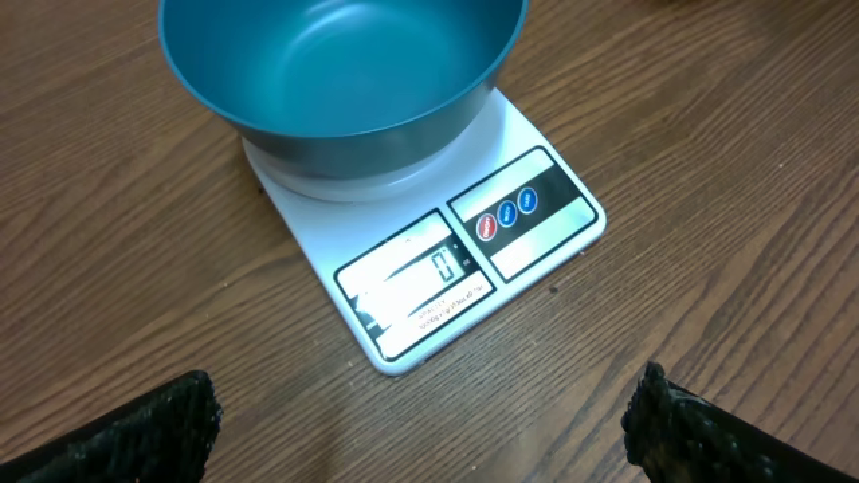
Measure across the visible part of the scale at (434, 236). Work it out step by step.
Actual span ~ 15.1 cm
Opposite edges: (311, 265), (533, 126)
Apparent span = sqrt((533 - 311)**2 + (265 - 126)**2) = 262 px
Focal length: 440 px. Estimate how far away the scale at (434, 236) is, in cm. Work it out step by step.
Distance from the camera = focal length * actual span / apparent span = 440 * 15.1 / 262 = 25.4 cm
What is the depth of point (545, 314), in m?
0.239
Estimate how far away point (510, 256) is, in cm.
23.5
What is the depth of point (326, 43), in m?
0.268
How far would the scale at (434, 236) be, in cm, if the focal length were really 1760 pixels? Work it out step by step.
Distance from the camera = focal length * actual span / apparent span = 1760 * 15.1 / 262 = 101.4 cm
